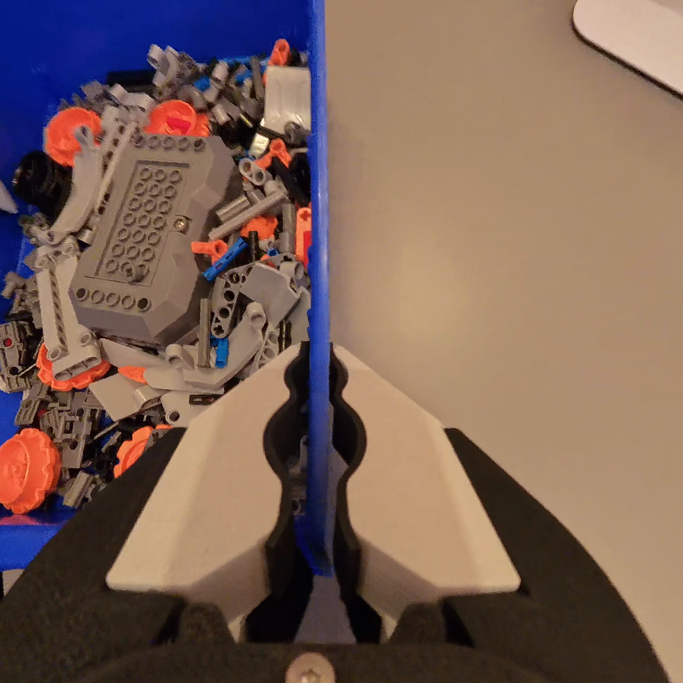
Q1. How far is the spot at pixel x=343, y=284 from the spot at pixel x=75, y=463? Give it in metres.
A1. approx. 0.161 metres

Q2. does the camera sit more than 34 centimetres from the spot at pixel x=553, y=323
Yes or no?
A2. no

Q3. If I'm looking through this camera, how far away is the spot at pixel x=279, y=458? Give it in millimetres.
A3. approx. 102 millimetres

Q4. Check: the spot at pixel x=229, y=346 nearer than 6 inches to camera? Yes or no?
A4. no

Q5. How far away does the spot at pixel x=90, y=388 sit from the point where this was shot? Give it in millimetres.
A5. approx. 196 millimetres

